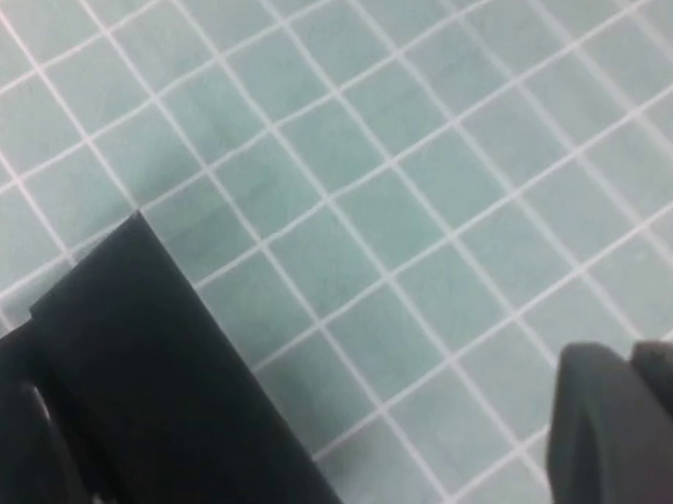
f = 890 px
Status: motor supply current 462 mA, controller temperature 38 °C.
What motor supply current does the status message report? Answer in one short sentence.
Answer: The motor supply current is 462 mA.
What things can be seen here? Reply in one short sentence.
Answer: There is a pale green surface with a white grid, a flat black object at the lower left, and a dark gripper part at the lower right.
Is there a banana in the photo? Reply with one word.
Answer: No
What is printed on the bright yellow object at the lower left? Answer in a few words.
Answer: That object is black, not yellow.
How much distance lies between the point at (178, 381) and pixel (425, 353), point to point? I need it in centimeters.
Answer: Approx. 13.7 cm
